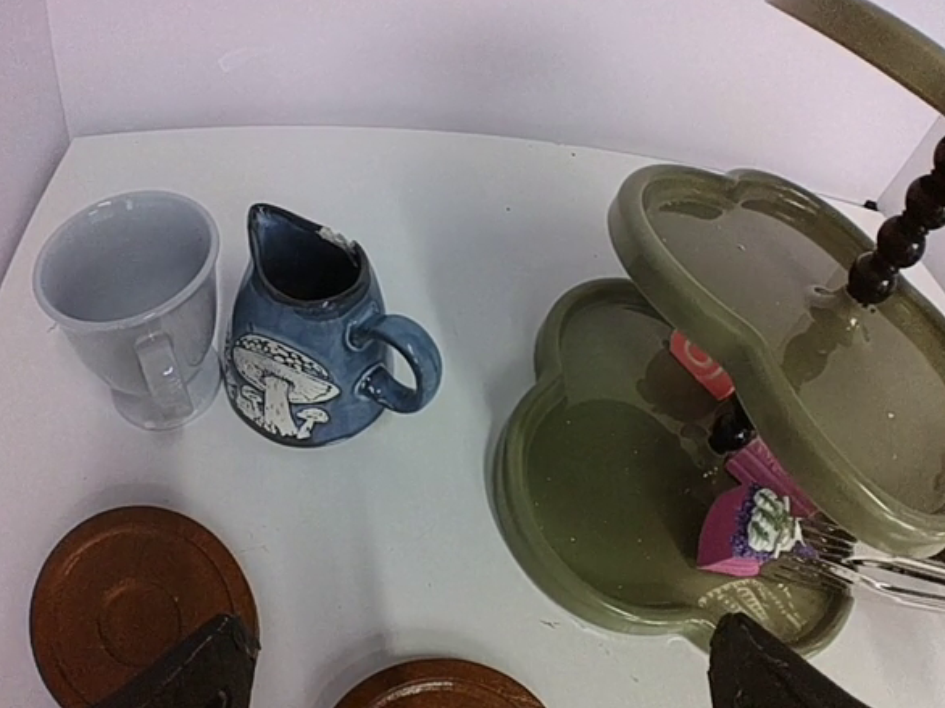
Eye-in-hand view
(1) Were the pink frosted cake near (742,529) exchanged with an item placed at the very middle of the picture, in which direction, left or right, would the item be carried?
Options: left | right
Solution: right
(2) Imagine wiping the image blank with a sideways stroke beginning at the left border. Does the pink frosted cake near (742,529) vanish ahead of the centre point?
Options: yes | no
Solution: no
